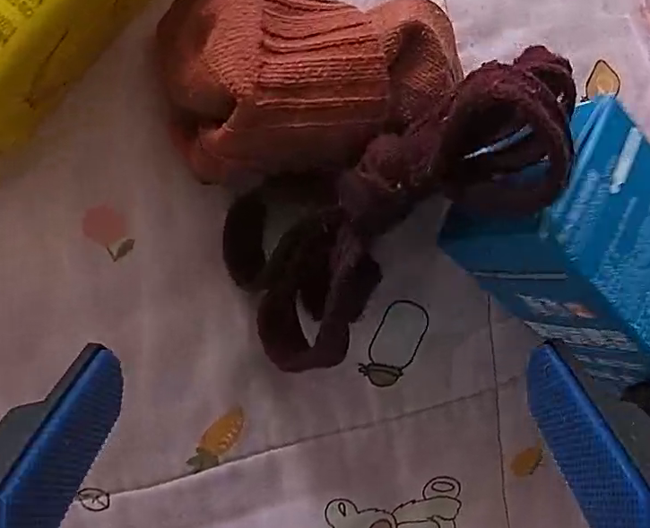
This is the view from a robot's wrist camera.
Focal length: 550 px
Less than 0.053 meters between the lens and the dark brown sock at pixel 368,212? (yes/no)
No.

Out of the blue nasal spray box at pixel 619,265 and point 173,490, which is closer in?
The blue nasal spray box at pixel 619,265, I think.

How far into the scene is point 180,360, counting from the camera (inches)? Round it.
I'd say 6 inches.

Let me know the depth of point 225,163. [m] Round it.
0.12 meters from the camera.

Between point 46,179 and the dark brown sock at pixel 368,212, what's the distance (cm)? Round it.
The distance is about 9 centimeters.

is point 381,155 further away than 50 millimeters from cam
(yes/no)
Yes.

